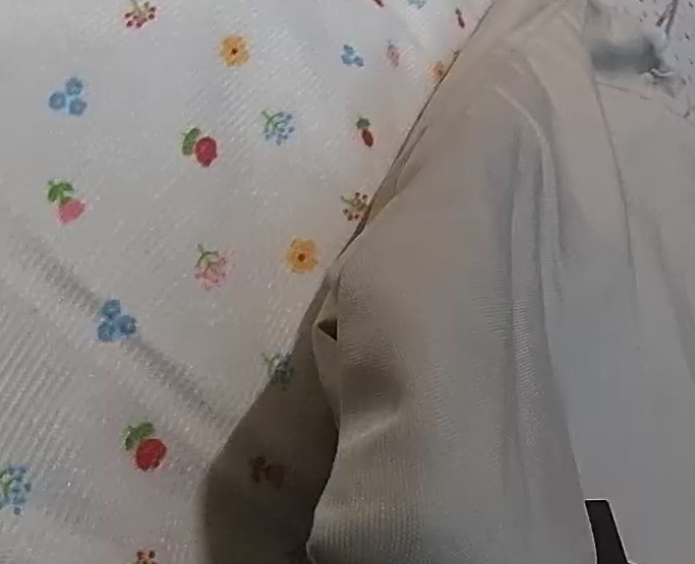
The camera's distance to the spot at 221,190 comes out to 12.0 centimeters.
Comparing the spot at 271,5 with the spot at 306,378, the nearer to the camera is the spot at 306,378.
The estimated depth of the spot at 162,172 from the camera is 11.3 centimeters.
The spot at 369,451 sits 7.3 centimeters from the camera.
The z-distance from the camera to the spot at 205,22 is 12.9 centimeters.
